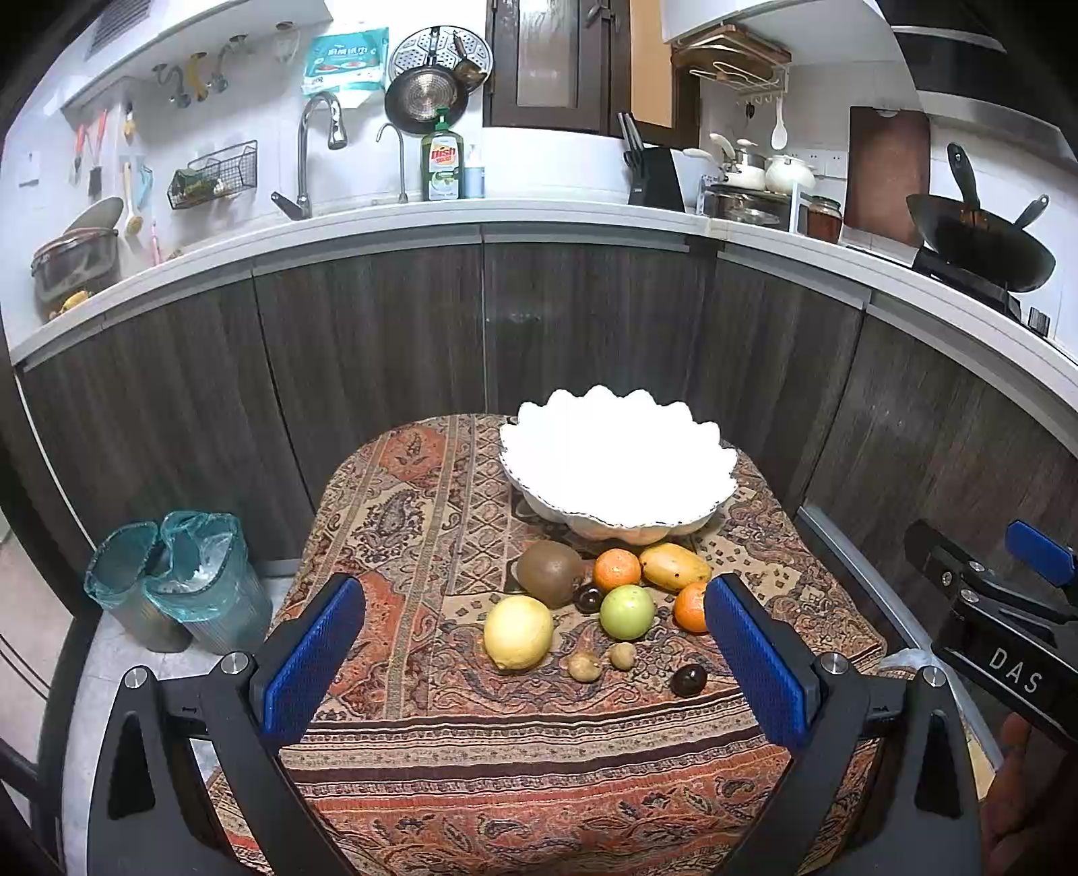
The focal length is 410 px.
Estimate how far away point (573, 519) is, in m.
0.386
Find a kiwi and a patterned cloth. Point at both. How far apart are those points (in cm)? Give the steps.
Kiwi: at (548, 570), depth ~ 35.3 cm
Patterned cloth: at (432, 761), depth ~ 23.5 cm
Gap across the image ~ 15.0 cm
Depth gap = 35.3 - 23.5 = 11.8 cm
Total distance = sqrt(gap across the image**2 + depth gap**2) = sqrt(15.0**2 + 11.8**2) = 19.1 cm
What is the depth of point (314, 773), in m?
0.209
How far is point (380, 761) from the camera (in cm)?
22.9
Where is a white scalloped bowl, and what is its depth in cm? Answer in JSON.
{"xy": [604, 463], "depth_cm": 55.0}
